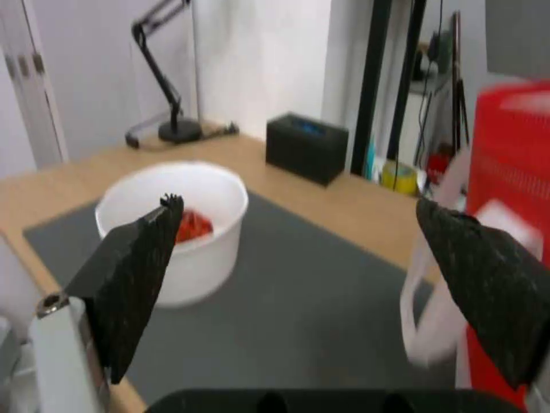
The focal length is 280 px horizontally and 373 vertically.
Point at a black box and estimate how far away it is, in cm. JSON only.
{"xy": [304, 147], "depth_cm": 73.1}
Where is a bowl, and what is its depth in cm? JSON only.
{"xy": [201, 263], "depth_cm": 38.3}
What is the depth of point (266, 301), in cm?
43.4
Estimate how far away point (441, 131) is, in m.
2.60
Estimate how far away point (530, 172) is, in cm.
12.9
